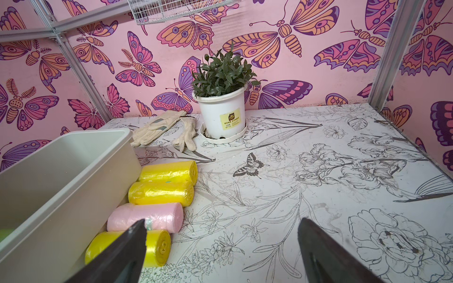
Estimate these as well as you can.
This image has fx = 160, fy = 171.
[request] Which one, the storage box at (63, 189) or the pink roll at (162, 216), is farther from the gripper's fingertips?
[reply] the storage box
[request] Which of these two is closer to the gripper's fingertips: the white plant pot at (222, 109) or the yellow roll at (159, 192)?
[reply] the yellow roll
